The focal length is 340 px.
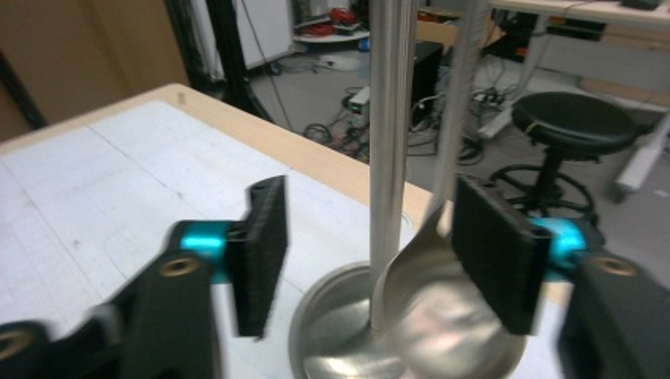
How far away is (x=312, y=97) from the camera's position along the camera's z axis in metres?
2.25

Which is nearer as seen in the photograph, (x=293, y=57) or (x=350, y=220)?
(x=350, y=220)

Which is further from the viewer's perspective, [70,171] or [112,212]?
[70,171]

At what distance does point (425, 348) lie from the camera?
25.5 centimetres

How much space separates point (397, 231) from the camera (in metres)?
0.20

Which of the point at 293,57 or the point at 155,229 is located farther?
the point at 293,57

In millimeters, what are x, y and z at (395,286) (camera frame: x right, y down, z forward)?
(40, 65, 227)

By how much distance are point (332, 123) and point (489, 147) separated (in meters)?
0.82

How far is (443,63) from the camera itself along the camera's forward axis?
168.4 cm

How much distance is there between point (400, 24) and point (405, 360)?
230mm

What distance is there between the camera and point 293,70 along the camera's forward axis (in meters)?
2.63

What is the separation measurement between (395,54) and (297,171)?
339 millimetres

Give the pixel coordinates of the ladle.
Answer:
(441, 261)

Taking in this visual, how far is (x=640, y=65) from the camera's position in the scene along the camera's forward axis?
1.40 m

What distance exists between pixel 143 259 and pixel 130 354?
1.183ft

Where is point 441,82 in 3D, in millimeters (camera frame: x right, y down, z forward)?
(524, -520, 1679)

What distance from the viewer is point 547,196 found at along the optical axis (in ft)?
3.77

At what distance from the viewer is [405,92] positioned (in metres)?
0.15
